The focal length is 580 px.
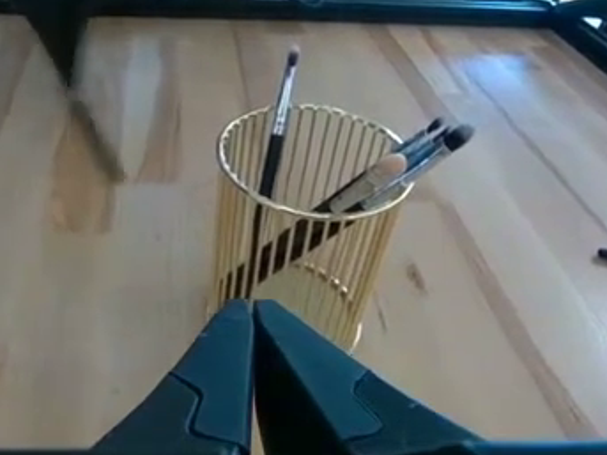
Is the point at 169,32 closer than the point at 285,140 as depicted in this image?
No

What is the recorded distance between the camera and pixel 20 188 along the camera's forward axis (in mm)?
341

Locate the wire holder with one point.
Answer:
[312, 220]

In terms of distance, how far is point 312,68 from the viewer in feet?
1.717

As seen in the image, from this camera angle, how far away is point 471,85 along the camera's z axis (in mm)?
537

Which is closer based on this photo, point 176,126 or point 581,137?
point 176,126

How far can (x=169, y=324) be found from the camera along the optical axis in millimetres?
283

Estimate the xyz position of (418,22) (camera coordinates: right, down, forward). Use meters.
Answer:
(0.118, -0.217, 0.634)

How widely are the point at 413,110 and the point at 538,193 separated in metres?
0.121

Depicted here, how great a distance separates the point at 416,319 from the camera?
31.4cm

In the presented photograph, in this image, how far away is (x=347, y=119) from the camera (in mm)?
262

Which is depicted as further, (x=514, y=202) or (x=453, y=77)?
(x=453, y=77)

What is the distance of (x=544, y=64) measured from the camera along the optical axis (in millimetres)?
594

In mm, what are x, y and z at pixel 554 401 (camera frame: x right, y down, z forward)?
(116, 81, 291)

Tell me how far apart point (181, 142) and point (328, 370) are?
0.350 meters

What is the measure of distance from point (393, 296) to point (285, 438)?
0.248 metres

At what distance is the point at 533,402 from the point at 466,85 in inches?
12.76

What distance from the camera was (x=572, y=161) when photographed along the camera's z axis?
1.511 feet
